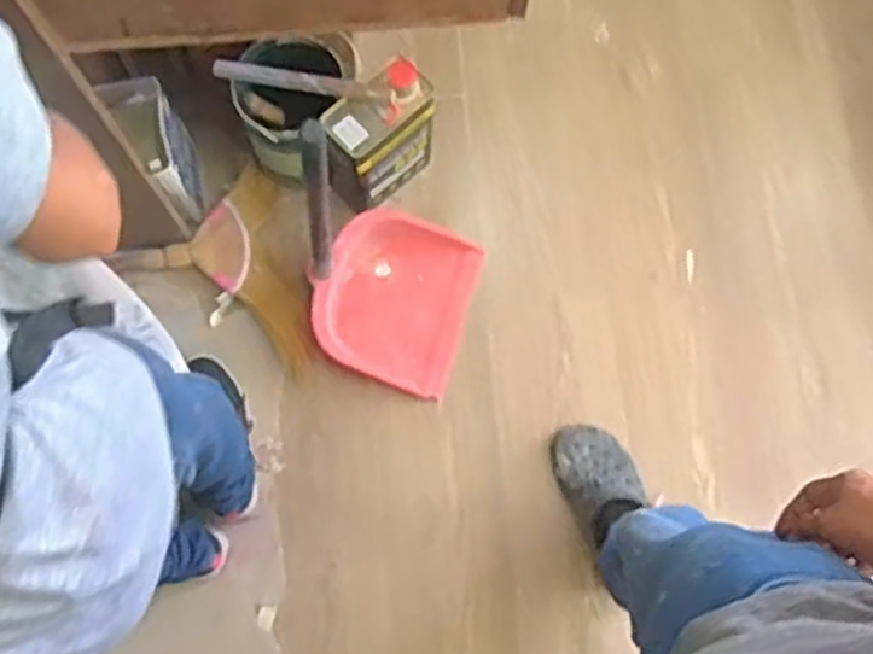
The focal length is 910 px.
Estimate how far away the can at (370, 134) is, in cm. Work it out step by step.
Edges: (329, 178), (435, 101)
True size ≈ 21.5 cm
Size in pixels = √((435 − 329)² + (178 − 101)²) = 131 px
Distance = focal length × true size ÷ size in pixels = 910 × 21.5 ÷ 131 = 149.4 cm
